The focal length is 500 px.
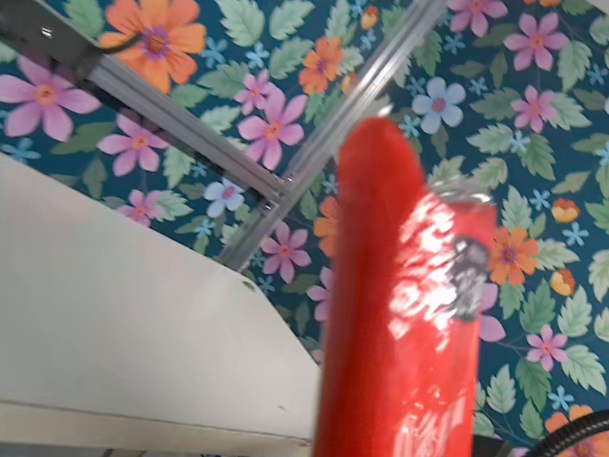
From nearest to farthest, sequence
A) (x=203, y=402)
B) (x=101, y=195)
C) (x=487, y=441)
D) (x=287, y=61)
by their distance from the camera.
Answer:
(x=487, y=441), (x=203, y=402), (x=101, y=195), (x=287, y=61)

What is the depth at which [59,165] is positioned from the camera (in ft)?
2.05

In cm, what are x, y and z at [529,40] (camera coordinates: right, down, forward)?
(36.4, -27.7, 80.5)

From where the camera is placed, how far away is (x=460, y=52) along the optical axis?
0.85 m

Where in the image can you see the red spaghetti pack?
(390, 407)

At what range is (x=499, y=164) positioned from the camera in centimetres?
78.0

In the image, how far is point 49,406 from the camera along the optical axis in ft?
0.57

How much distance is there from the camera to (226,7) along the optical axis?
25.16 inches

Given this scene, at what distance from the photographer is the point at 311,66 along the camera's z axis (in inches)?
31.27

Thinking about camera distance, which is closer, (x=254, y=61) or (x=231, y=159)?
(x=254, y=61)

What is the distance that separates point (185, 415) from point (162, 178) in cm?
55.2

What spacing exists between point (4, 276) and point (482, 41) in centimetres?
80.3

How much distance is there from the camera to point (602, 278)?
0.67 m

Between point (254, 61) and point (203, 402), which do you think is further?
point (254, 61)

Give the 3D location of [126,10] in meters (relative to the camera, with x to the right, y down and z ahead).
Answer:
(-0.170, -0.195, 0.569)

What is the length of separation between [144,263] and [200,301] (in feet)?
0.13

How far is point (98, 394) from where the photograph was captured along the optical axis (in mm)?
195

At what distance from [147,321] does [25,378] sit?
0.303 ft
